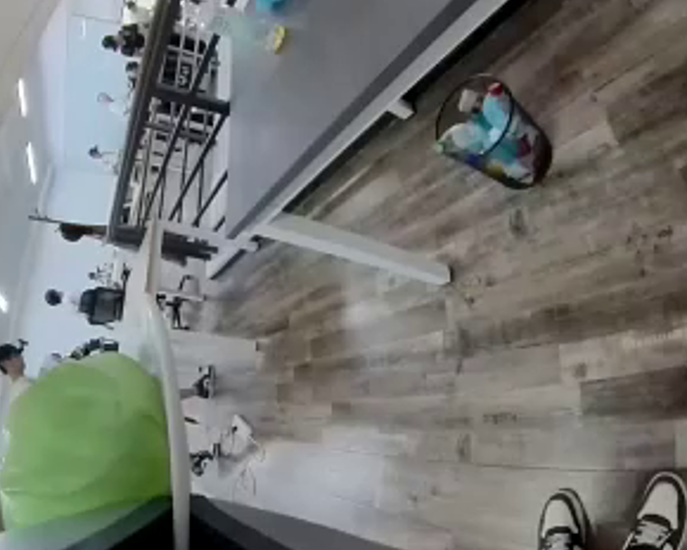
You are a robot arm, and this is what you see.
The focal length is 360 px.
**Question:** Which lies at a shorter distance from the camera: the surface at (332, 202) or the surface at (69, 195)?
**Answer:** The surface at (332, 202)

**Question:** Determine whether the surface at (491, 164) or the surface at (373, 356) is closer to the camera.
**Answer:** The surface at (491, 164)

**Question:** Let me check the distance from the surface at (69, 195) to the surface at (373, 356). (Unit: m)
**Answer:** 4.12 metres

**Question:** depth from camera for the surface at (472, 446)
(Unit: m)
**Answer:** 0.95 metres

